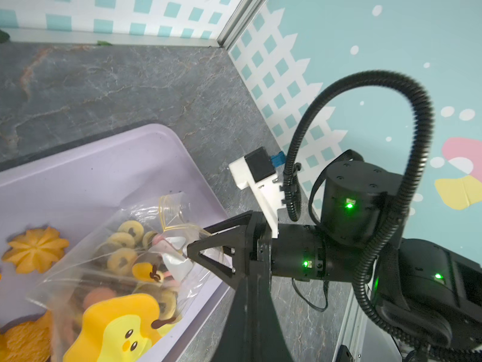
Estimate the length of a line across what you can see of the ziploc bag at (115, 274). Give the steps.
Physical size ≈ 13.7 cm
Opposite edges: (84, 238), (166, 334)
Size in the image = sqrt((166 - 84)^2 + (334 - 238)^2) = 126 px
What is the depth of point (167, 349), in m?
0.25
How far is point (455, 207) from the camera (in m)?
0.42
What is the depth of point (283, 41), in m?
0.49
